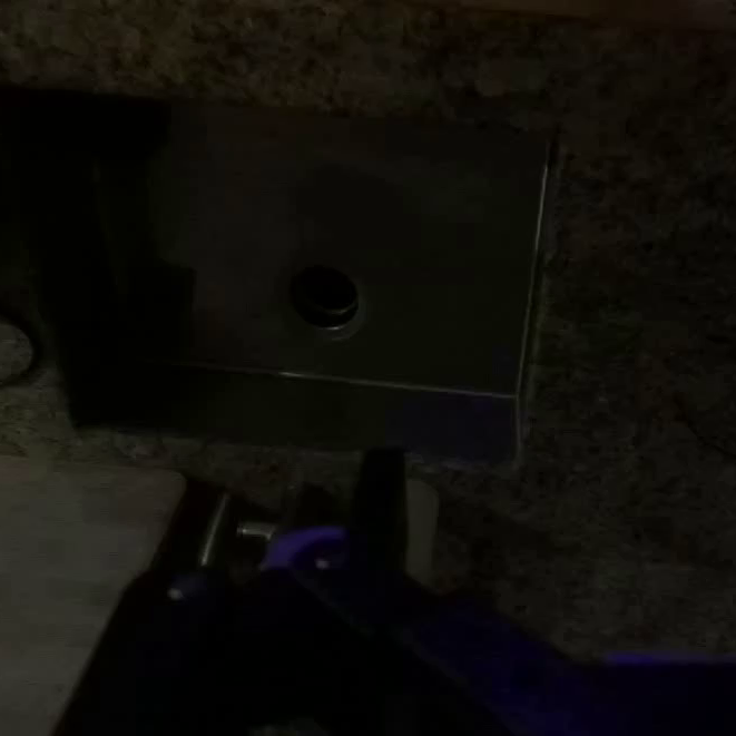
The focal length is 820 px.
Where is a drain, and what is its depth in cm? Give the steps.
Position in the image: (326, 296)
Endpoints: (290, 280), (358, 314)
Apparent span = √((358 − 290)² + (314 − 280)²) = 76 px
Physical span ≈ 9.3 cm
Distance from the camera = focal length × physical span ÷ apparent span = 820 × 9.3 ÷ 76 = 100.3 cm
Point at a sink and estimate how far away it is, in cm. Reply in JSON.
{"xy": [430, 245], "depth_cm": 96.7}
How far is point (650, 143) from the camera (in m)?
0.736
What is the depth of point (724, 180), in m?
0.752
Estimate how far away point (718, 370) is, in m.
0.866
